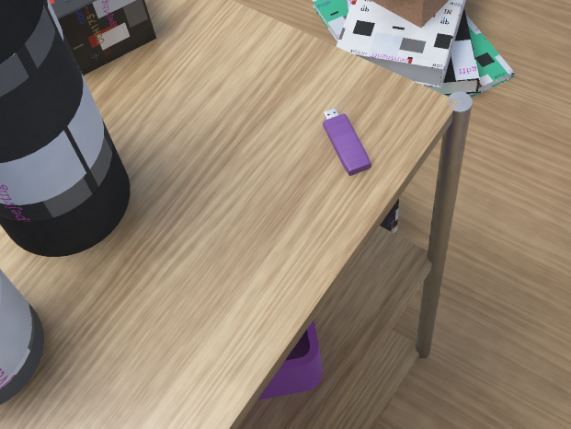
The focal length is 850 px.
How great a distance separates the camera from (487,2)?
41.65 inches

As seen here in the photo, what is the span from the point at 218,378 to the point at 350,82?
7.73 inches

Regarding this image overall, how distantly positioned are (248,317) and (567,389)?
0.481 metres

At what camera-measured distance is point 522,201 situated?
914mm

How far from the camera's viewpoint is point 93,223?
0.452m

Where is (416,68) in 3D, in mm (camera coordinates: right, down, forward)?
(145, -161, 940)

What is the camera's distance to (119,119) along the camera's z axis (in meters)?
0.509

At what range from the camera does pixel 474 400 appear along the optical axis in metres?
0.810

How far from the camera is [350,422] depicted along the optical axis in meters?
0.797

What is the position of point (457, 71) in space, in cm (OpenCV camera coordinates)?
(19.4, -16.1, 96.3)

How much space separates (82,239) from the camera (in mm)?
457

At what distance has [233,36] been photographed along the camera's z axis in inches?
21.05

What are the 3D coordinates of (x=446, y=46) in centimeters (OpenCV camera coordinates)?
(17.7, -18.5, 94.1)

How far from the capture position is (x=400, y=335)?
32.92 inches
